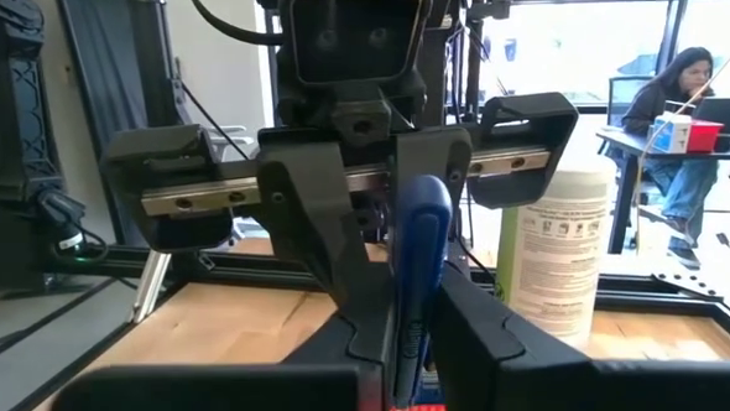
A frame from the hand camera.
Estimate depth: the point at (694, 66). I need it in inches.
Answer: Somewhere near 93.6 in.
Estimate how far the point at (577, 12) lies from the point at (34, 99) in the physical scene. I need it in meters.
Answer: Roughly 3.370 m.
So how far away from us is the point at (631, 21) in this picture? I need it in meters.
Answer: About 2.870 m.
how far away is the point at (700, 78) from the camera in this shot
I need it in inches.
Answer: Somewhere near 91.6 in.
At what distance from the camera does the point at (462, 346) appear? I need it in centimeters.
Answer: About 7.1 cm.
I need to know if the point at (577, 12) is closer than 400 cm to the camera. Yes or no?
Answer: Yes.
